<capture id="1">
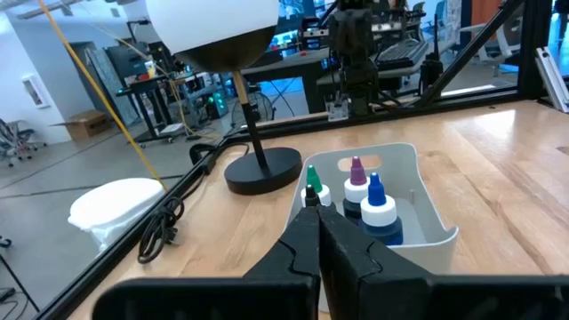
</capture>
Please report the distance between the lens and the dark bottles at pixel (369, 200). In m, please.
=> 0.23 m.
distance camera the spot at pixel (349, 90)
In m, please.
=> 0.71 m.
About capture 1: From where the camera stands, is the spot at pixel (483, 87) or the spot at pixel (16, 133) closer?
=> The spot at pixel (483, 87).
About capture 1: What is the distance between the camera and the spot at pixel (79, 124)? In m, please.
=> 5.19 m.
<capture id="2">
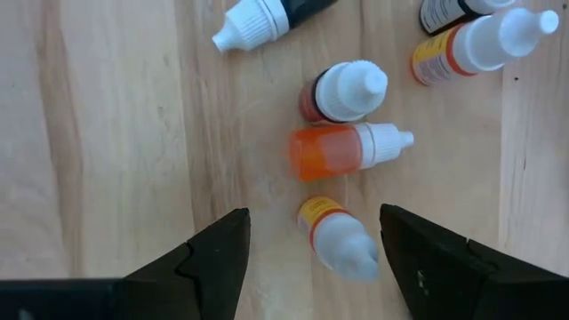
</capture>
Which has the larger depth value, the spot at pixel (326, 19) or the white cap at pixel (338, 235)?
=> The spot at pixel (326, 19).
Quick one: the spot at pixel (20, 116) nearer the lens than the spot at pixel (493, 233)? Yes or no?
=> Yes.
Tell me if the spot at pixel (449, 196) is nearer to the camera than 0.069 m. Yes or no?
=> No.
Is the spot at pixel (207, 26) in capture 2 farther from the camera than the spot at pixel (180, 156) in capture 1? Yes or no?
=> No.
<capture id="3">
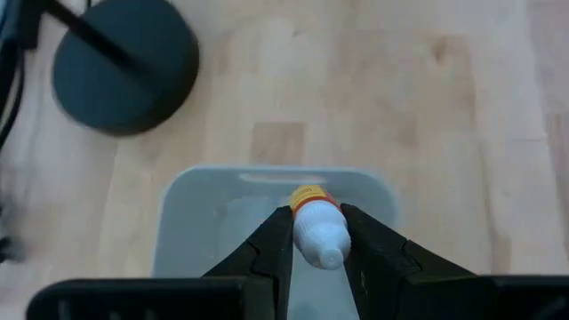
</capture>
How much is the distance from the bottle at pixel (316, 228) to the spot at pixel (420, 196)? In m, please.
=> 0.16 m.
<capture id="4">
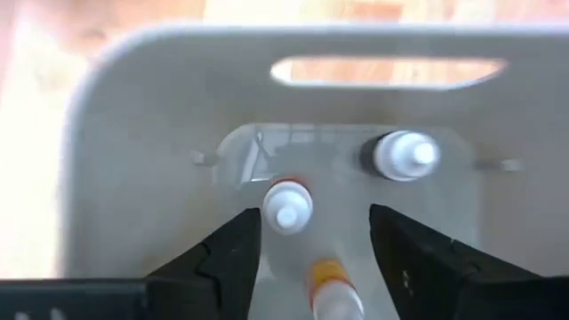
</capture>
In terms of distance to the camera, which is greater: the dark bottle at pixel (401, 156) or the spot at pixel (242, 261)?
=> The dark bottle at pixel (401, 156).
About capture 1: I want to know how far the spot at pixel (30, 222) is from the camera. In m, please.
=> 2.76 m.
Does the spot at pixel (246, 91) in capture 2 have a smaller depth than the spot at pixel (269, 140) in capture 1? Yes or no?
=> Yes.
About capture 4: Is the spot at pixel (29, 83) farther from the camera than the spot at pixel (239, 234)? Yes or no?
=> Yes.
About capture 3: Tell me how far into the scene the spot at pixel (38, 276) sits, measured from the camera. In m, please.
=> 0.27 m.
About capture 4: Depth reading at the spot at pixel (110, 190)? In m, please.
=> 0.14 m.
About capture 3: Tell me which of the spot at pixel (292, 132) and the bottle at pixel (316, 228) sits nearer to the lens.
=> The bottle at pixel (316, 228).
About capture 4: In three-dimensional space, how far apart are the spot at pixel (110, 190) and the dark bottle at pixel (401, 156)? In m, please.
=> 0.13 m.
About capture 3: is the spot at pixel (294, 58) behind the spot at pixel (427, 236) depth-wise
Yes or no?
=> Yes.
